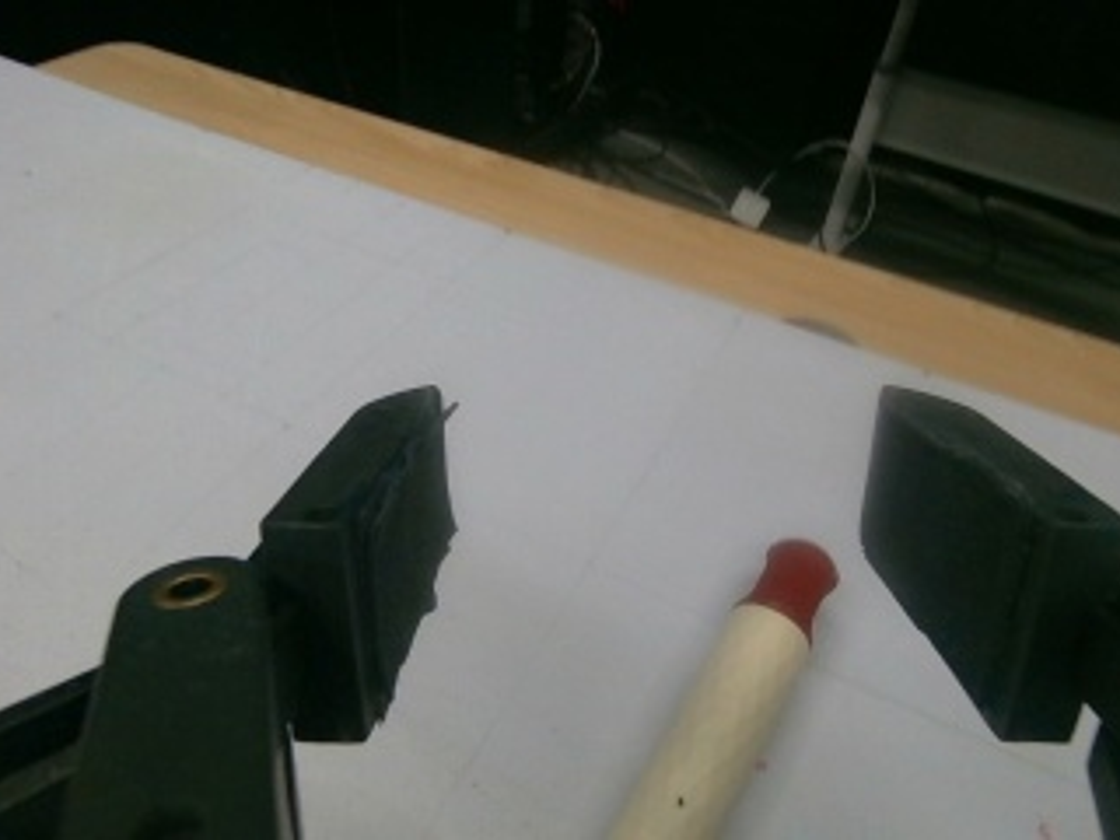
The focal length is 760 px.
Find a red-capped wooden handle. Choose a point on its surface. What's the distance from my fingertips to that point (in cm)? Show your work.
Where the fingertips would meet: pixel (657, 463), depth ≈ 11.2 cm
Red-capped wooden handle: pixel (733, 684), depth ≈ 18.9 cm
Forward = object depth - fingertip depth = 18.9 - 11.2 = 7.7 cm
Right of the fingertips ≈ 2.5 cm
Down from the fingertips ≈ 5.9 cm
Distance = √(forward² + right² + down²) = √(7.7² + 2.5² + 5.9²) = 10.0 cm
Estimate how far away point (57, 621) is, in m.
0.211
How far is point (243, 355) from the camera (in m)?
0.295
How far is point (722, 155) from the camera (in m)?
1.753
